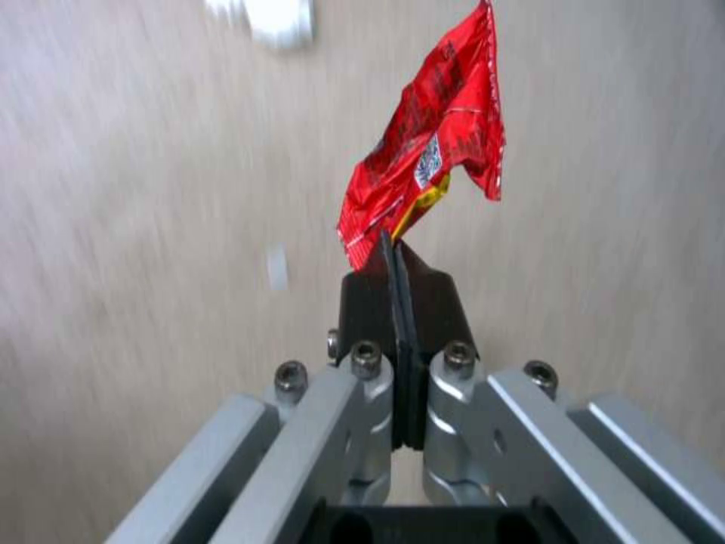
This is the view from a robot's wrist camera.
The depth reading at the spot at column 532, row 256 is two hundred eighty-four millimetres.
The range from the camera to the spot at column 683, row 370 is two hundred forty-eight millimetres.
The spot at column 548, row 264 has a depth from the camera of two hundred eighty-one millimetres.
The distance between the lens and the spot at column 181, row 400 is two hundred fifteen millimetres.
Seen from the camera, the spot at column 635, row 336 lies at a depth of two hundred fifty-eight millimetres.
